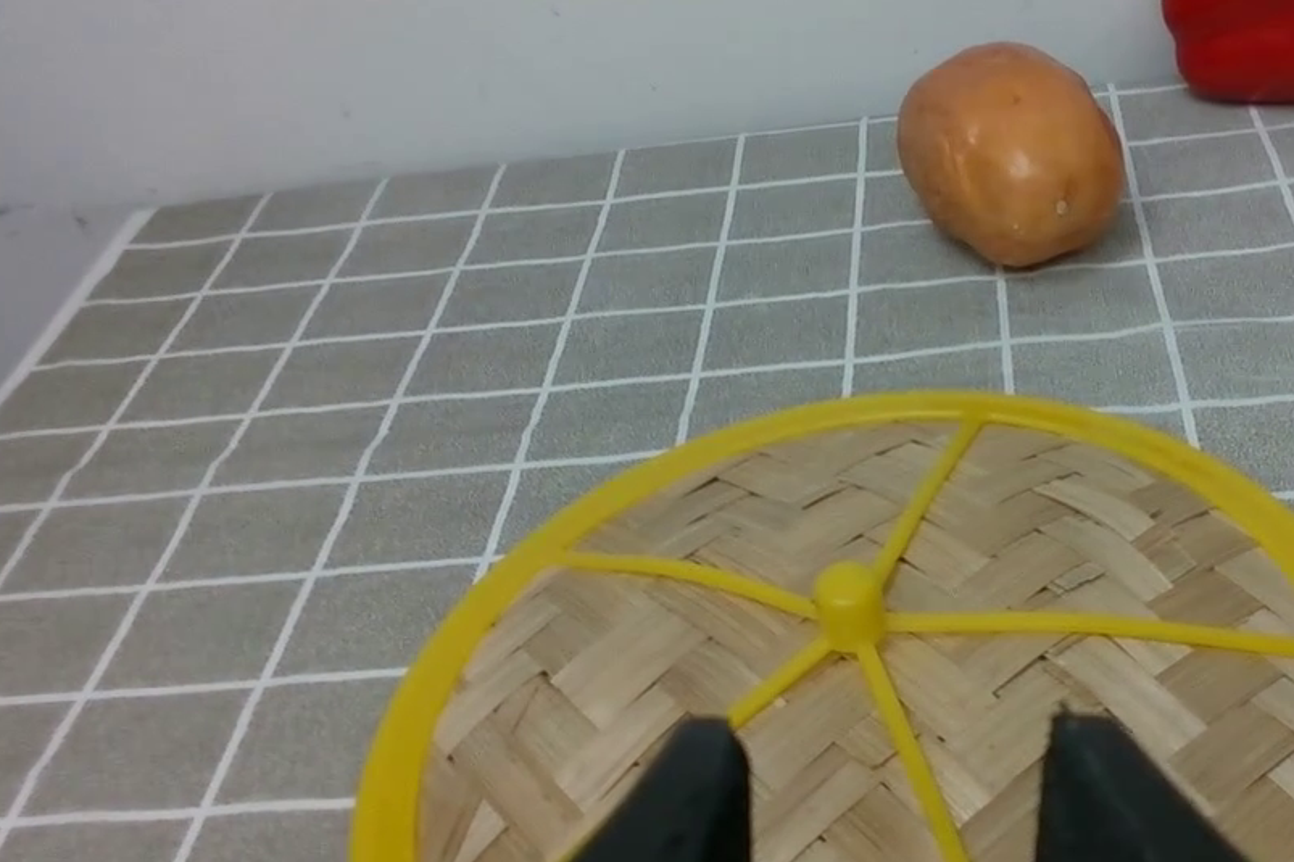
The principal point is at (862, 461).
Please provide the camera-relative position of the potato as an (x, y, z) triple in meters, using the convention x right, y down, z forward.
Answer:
(0.043, -0.093, 0.425)
